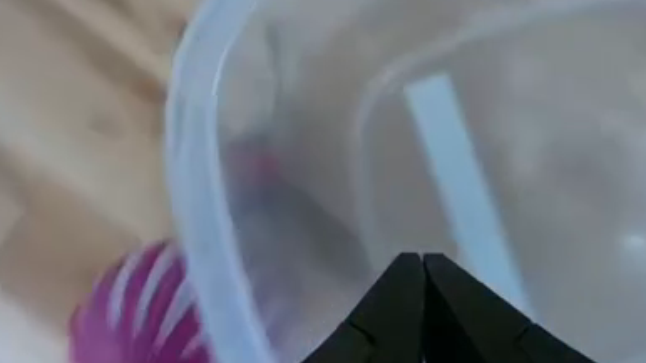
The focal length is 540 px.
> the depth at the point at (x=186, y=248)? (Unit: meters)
0.163 m
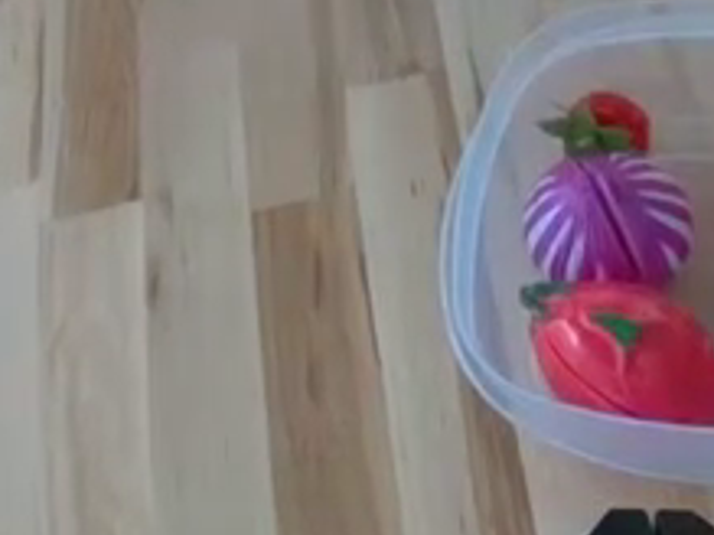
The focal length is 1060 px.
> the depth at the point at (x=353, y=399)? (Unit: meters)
0.383 m
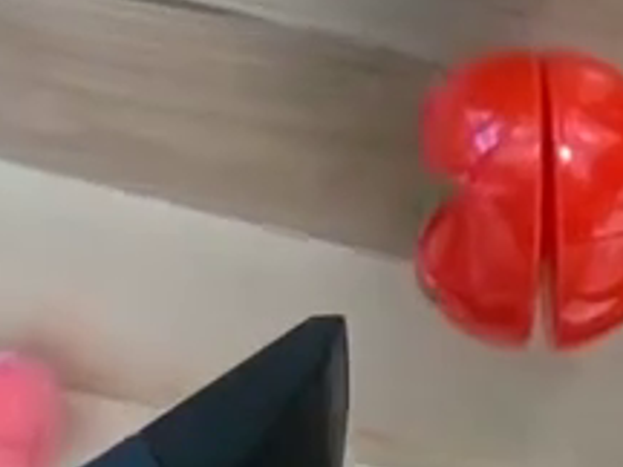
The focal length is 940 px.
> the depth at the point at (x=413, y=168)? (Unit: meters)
0.201 m
